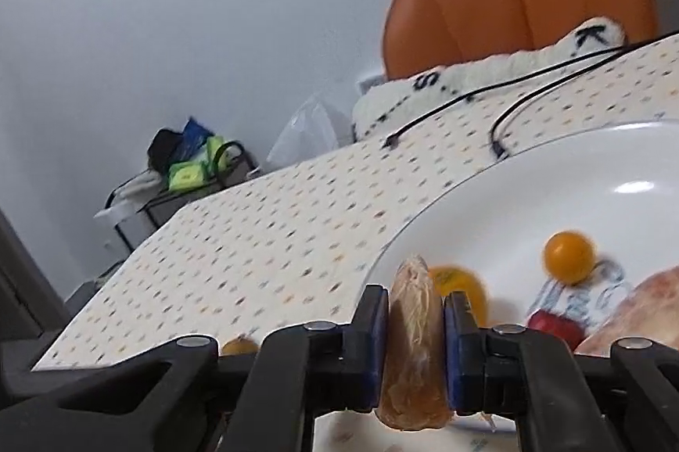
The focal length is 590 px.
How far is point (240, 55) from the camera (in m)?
1.904
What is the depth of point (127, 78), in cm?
201.4
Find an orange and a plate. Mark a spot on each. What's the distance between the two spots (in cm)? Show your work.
Orange: at (566, 253), depth: about 25.9 cm
Plate: at (658, 193), depth: about 28.4 cm
Offset across the image: about 6.1 cm
Depth offset = 28.4 - 25.9 = 2.5 cm
Distance = sqrt(offset across the image^2 + depth offset^2) = sqrt(6.1^2 + 2.5^2) = 6.6 cm
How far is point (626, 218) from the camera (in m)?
0.286
